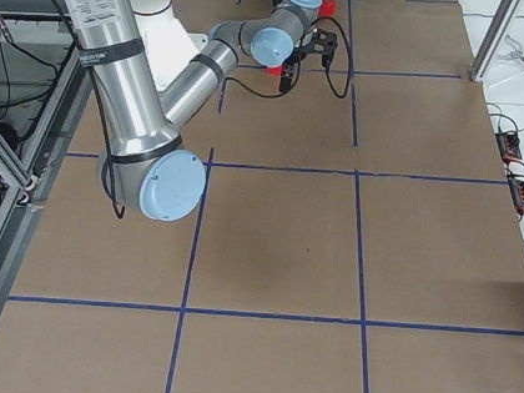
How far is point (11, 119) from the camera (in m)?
2.304
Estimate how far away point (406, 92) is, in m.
1.416
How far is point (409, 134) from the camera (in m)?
1.319
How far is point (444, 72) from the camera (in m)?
1.467
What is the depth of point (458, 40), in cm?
156.3
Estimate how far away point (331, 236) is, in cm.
112.9
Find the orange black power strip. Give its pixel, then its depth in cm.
(522, 187), 128.9 cm
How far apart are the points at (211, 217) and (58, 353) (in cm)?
44.6
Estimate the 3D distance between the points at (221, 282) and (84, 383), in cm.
34.3
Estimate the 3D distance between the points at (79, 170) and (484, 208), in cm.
106.9
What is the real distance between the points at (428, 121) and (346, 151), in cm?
27.7
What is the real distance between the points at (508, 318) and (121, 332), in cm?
84.5
